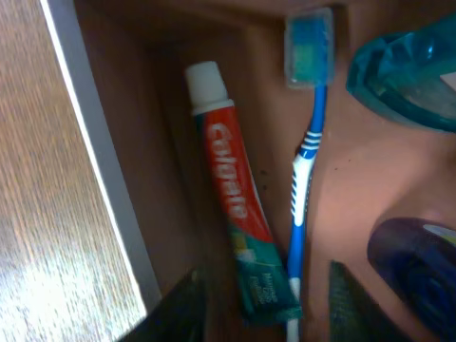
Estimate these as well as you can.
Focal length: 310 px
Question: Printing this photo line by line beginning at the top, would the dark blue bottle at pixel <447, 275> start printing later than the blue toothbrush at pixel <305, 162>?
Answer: Yes

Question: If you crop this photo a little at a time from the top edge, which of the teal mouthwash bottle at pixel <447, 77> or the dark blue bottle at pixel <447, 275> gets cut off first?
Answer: The teal mouthwash bottle

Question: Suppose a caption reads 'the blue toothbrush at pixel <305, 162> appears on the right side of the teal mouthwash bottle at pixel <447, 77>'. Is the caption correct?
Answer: No

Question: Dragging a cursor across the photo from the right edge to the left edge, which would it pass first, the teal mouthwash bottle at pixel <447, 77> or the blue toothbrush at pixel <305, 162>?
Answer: The teal mouthwash bottle

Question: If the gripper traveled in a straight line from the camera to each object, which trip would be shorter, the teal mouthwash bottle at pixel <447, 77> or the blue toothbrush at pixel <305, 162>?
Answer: The teal mouthwash bottle

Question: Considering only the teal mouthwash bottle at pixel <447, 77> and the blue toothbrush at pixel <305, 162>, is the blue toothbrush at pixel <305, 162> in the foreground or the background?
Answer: The background

